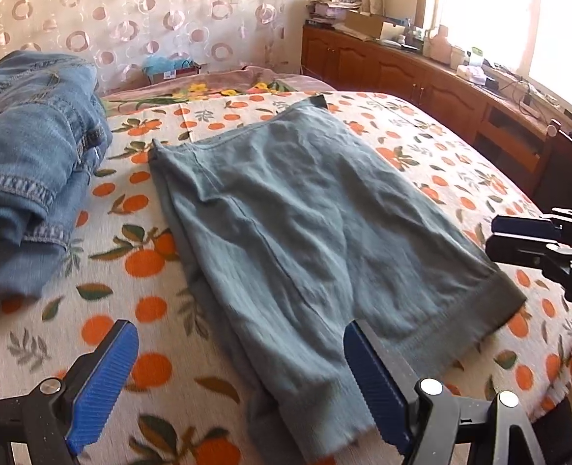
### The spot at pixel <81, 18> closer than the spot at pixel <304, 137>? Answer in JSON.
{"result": false}

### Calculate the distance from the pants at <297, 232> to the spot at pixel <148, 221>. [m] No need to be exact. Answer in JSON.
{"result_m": 0.11}

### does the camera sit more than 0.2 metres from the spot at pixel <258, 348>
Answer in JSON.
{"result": false}

